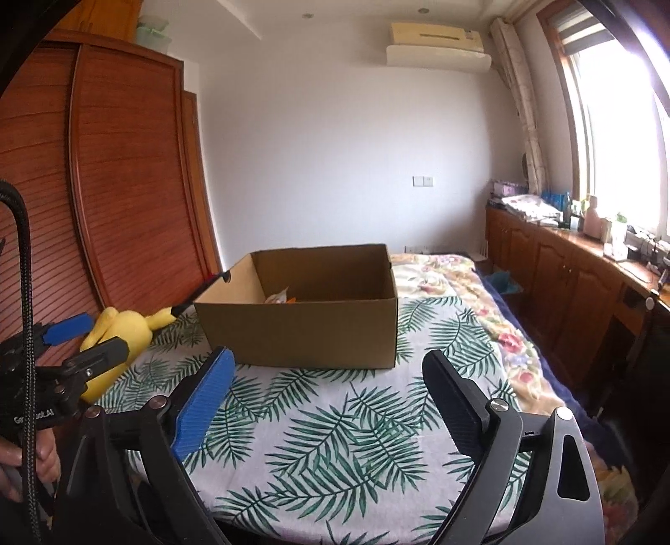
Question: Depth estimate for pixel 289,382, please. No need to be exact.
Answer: 361 mm.

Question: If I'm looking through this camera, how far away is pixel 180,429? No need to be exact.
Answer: 63 mm.

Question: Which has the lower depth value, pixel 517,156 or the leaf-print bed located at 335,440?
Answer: The leaf-print bed located at 335,440.

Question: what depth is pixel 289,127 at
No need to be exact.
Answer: 1888 mm.

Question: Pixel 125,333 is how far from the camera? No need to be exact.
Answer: 616 mm.

